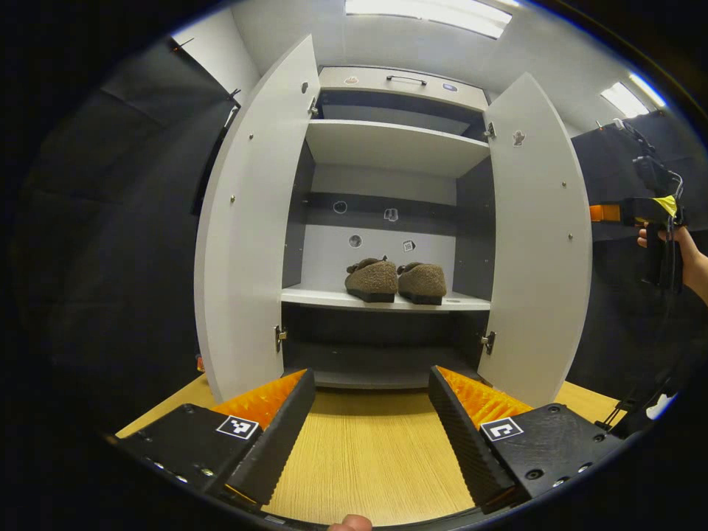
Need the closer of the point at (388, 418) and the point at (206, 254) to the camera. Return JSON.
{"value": "point at (206, 254)"}

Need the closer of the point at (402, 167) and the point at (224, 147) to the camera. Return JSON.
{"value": "point at (224, 147)"}

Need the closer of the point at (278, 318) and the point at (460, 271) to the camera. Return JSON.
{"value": "point at (278, 318)"}

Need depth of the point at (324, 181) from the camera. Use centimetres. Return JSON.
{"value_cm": 72.3}

